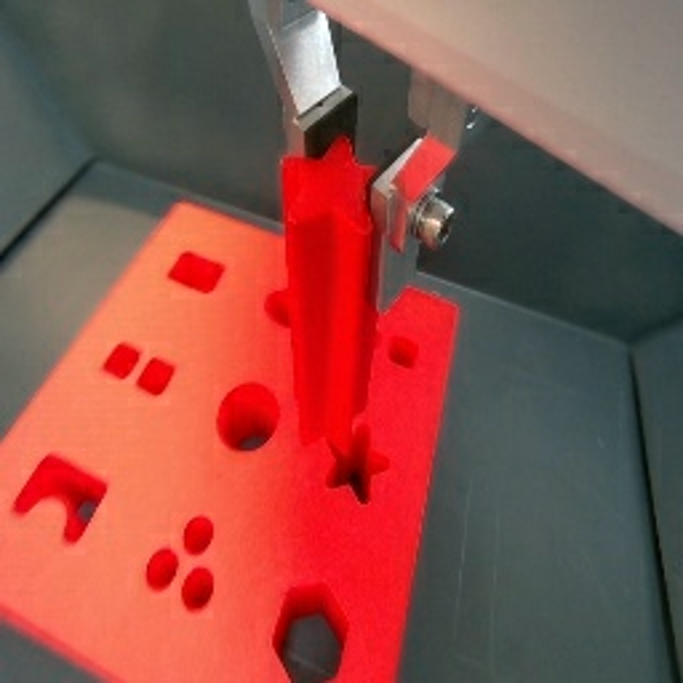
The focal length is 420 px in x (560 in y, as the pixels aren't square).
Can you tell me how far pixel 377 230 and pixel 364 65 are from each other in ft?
0.750

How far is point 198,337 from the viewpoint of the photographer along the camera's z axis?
10.65 inches

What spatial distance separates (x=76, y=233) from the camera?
37.7 cm

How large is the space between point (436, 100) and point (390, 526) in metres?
0.168

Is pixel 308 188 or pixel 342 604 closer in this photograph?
pixel 308 188

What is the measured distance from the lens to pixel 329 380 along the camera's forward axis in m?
0.161

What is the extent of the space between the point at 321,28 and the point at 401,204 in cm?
5.0

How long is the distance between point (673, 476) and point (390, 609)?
218 millimetres

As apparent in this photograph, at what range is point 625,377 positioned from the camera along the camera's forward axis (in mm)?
340

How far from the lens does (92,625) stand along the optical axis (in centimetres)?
18.8

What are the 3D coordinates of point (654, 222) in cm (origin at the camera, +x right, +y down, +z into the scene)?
(23.3, -6.4, 29.9)

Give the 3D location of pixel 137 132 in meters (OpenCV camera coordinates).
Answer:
(-0.188, -0.150, 0.395)

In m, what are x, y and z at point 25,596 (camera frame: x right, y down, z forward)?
(-0.144, 0.089, 0.193)

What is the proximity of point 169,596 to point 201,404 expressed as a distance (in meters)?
0.081

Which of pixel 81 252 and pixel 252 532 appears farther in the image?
pixel 81 252

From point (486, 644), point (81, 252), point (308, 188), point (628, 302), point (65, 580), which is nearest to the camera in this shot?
point (308, 188)

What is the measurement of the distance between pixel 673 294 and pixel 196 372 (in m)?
0.356

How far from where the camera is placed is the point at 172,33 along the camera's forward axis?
1.085 ft

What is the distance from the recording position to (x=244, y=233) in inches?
12.60

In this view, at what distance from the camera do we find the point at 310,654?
8.88 inches

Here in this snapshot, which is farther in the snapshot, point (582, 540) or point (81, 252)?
point (81, 252)

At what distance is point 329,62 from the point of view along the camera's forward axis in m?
0.130

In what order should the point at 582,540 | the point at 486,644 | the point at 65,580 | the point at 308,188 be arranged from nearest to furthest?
1. the point at 308,188
2. the point at 65,580
3. the point at 486,644
4. the point at 582,540
